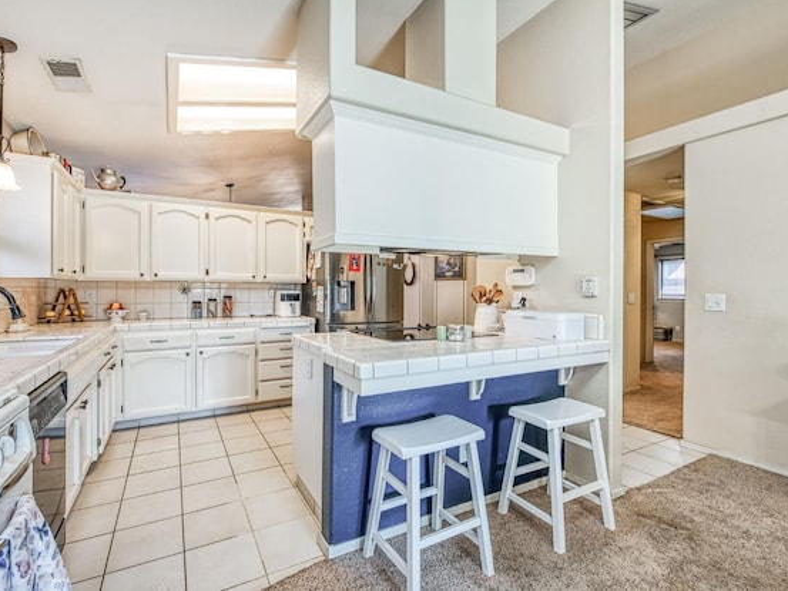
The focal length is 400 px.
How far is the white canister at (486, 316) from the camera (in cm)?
269.9
